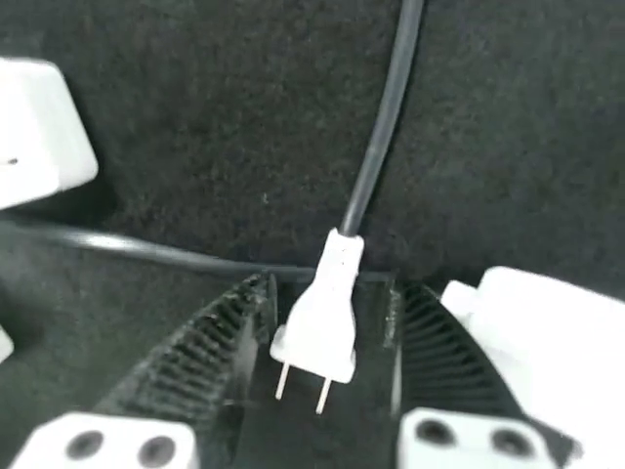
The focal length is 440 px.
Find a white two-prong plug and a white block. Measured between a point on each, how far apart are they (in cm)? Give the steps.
White two-prong plug: at (315, 339), depth ≈ 11.6 cm
White block: at (46, 151), depth ≈ 10.1 cm
Difference in the image plane ≈ 7.7 cm
Depth difference = 11.6 - 10.1 = 1.5 cm
Straight-line distance = sqrt(difference in the image plane^2 + depth difference^2) = sqrt(7.7^2 + 1.5^2) = 7.8 cm
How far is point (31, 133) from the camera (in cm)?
9.9
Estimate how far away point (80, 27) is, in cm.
10.8
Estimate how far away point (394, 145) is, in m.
0.110
